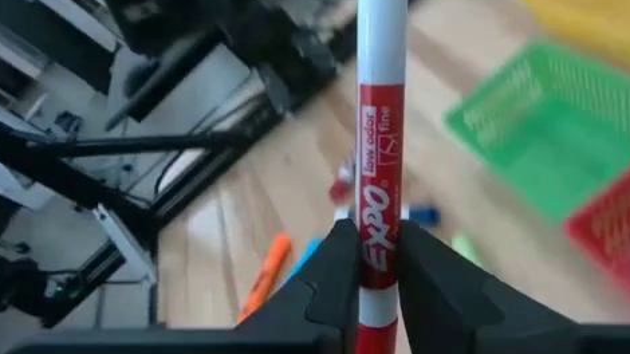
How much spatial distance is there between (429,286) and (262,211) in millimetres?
533

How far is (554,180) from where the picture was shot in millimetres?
358

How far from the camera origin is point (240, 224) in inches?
24.13

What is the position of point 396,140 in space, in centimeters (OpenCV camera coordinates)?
(1.7, -0.8, 9.1)

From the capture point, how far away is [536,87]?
0.397m

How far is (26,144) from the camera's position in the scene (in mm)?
609

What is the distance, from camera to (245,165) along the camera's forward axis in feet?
2.272

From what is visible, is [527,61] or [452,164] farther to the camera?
[452,164]

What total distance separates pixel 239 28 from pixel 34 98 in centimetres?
409.1

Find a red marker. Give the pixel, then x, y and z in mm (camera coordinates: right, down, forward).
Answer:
(377, 118), at (13, -12, 89)

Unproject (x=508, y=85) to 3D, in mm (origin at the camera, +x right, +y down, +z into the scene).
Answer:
(180, -85, 392)

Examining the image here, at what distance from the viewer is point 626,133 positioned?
33.2 cm

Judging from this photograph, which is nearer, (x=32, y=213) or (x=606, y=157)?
(x=606, y=157)

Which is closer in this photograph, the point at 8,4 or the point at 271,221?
the point at 271,221

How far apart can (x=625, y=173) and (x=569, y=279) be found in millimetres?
90

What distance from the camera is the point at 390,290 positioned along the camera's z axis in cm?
10.0

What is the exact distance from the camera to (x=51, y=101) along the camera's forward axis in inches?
153.63

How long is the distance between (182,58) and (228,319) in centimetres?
74.9
